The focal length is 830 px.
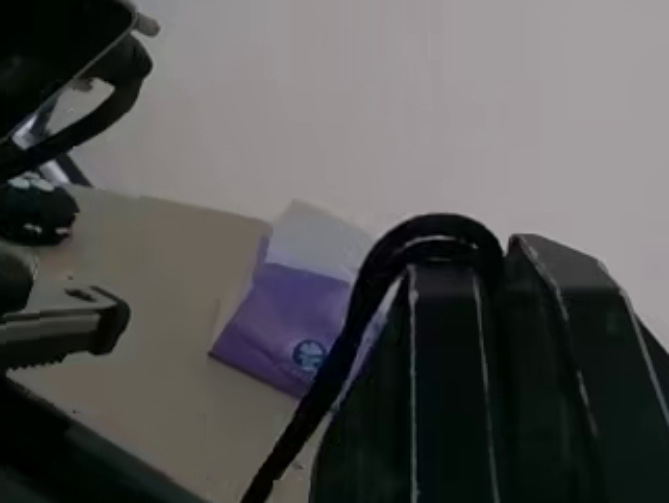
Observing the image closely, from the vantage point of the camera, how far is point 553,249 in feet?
0.287

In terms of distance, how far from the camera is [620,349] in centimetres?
6.9

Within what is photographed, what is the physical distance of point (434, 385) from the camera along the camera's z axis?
0.228 feet

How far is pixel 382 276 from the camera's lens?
0.093m

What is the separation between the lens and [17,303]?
13.6 centimetres

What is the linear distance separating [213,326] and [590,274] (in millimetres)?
510

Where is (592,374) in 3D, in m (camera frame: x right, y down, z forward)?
(0.021, 0.010, 0.066)

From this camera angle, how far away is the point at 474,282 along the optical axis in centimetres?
8.5

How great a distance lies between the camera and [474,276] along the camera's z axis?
0.284ft

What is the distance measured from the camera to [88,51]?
124 mm

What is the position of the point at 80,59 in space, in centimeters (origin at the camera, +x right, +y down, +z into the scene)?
(-3.8, -2.9, 12.4)

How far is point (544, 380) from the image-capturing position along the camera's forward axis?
0.226 ft

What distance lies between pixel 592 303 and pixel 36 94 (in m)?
0.092

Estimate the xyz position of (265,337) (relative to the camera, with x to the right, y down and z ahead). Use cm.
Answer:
(-4.2, 5.3, 52.1)
